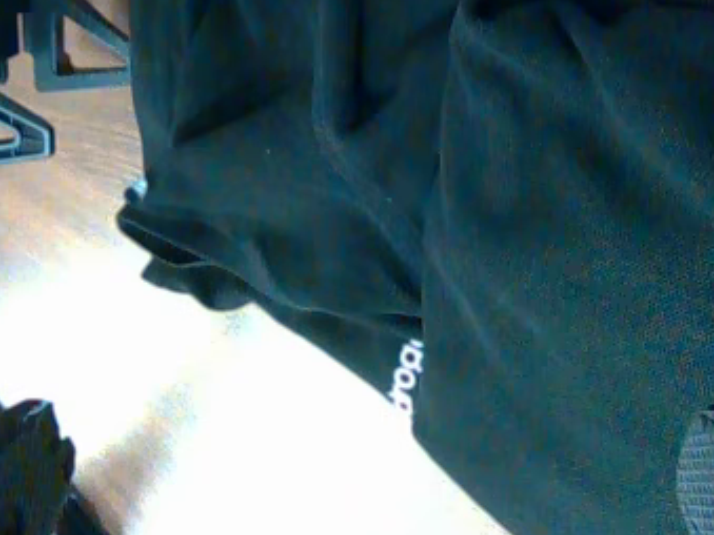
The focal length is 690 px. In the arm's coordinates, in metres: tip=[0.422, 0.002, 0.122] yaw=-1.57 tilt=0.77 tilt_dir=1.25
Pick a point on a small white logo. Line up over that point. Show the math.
Small white logo: at (409, 359)
Going straight down, the gripper lands at: (637, 279)
Offset right in the picture: about -0.086 m
Offset up in the picture: about -0.056 m
Picture right, in the arm's axes = (cos(yaw), sin(yaw)) = (cos(-1.57), sin(-1.57)) = (0.001, -1.000)
Picture up, in the arm's axes = (-sin(yaw), cos(yaw)) = (1.000, 0.001)
Move = offset right * picture right + offset up * picture up = -0.086 * (0.001, -1.000) + (-0.056) * (1.000, 0.001) = (-0.056, 0.086) m
New position = tip + move = (0.422, 0.002) + (-0.056, 0.086) = (0.366, 0.088) m
Length of the move = sqrt((-0.056)^2 + 0.086^2) = 0.103 m
Lined up already (within 0.02 m)? 0.103 >= 0.02, so no
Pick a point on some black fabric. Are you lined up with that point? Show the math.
Black fabric: at (647, 190)
Going straight down, the gripper lands at: (637, 279)
Offset right in the picture: about 0.000 m
Offset up in the picture: about 0.022 m
Picture right, in the arm's axes = (cos(yaw), sin(yaw)) = (cos(-1.57), sin(-1.57)) = (0.001, -1.000)
Picture up, in the arm's axes = (-sin(yaw), cos(yaw)) = (1.000, 0.001)
Move = offset right * picture right + offset up * picture up = 0.000 * (0.001, -1.000) + 0.022 * (1.000, 0.001) = (0.022, 0.000) m
New position = tip + move = (0.422, 0.002) + (0.022, 0.000) = (0.444, 0.002) m
Length of the move = sqrt(0.022^2 + 0.000^2) = 0.022 m
Lined up (within 0.02 m)? 0.022 >= 0.02, so no
